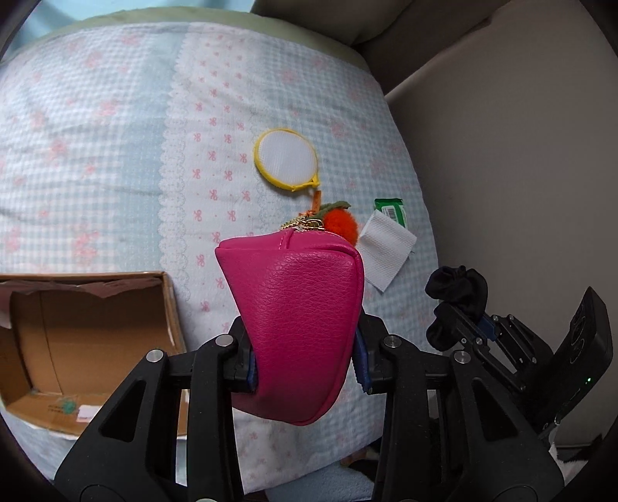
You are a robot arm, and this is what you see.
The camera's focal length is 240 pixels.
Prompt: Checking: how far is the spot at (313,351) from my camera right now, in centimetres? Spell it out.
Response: eight centimetres

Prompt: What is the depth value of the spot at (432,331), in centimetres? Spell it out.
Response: eighteen centimetres

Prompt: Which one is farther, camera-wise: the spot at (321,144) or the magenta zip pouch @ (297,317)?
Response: the spot at (321,144)

